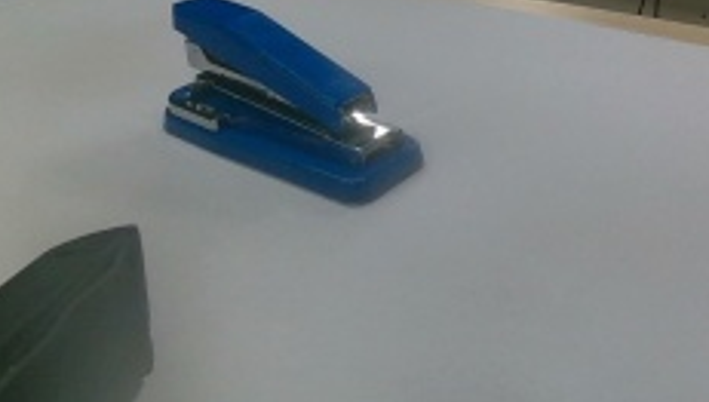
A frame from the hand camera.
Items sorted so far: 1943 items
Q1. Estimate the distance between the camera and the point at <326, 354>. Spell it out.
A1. Twenty centimetres

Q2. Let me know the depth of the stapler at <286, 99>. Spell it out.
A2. Twenty-nine centimetres

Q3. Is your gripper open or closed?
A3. I can't tell, because only one dark finger is in view.

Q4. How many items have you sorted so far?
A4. 1943 items

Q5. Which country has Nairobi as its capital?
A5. Nairobi is the capital of Kenya.

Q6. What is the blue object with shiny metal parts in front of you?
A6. It is a stapler.

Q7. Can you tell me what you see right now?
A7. I see a blue stapler on a plain white surface, with a dark grey-green gripper finger at the lower left.

